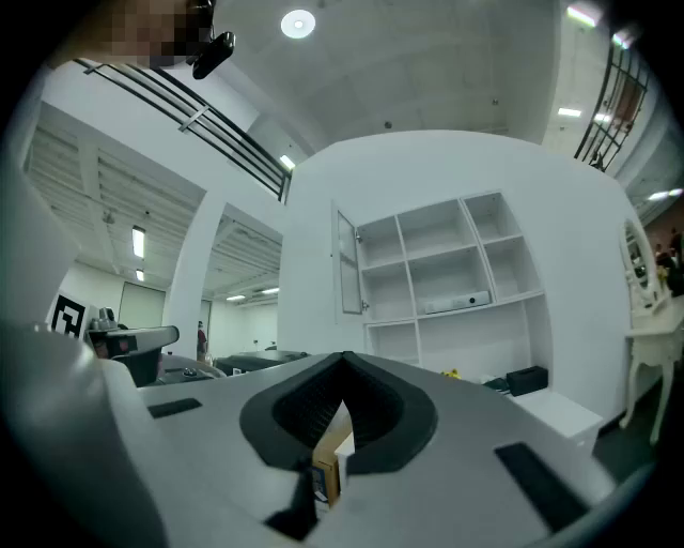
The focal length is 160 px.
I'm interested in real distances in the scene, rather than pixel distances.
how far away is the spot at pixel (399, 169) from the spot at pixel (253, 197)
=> approximately 152 centimeters
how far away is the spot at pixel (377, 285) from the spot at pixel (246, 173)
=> approximately 207 centimeters
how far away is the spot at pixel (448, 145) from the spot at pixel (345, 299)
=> approximately 175 centimeters
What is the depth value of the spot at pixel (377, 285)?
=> approximately 114 centimeters
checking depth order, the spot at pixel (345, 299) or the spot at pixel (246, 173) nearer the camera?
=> the spot at pixel (345, 299)
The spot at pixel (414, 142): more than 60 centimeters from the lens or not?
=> yep
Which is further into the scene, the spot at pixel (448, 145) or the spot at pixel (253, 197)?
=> the spot at pixel (253, 197)
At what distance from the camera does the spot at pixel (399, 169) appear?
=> approximately 133 centimeters
